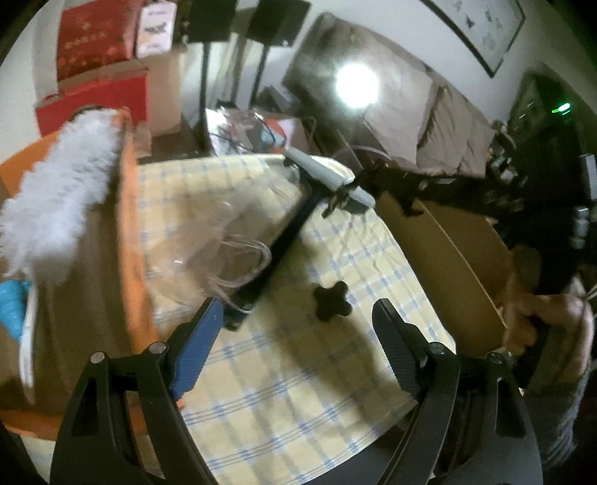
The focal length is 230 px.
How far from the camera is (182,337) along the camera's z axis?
7.5cm

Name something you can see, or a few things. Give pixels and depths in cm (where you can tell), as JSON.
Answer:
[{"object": "small black star knob", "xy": [332, 300], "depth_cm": 22.5}, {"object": "clear plastic pack", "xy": [224, 231]}, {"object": "white duster", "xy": [56, 194]}]

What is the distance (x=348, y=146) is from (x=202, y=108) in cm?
58.5

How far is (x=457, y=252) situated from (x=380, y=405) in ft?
0.767

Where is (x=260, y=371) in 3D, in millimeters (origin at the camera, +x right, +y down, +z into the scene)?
(-32, 117, 181)

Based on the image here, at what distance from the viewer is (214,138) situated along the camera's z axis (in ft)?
1.776

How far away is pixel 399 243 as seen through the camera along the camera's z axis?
1.183 feet

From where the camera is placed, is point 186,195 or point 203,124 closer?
point 186,195

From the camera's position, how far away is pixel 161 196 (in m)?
0.249

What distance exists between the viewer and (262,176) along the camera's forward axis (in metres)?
0.322

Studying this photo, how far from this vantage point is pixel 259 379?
0.177m

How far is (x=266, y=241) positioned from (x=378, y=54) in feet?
3.157

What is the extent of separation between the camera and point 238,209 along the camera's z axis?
0.276 meters

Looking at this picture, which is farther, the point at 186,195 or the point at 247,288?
the point at 186,195

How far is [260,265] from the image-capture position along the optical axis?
226mm

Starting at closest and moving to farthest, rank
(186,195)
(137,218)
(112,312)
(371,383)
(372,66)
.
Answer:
(112,312)
(371,383)
(137,218)
(186,195)
(372,66)

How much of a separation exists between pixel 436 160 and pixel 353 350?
1.429 m

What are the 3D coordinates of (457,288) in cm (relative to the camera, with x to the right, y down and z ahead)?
(24.9, 7.3, 28.7)
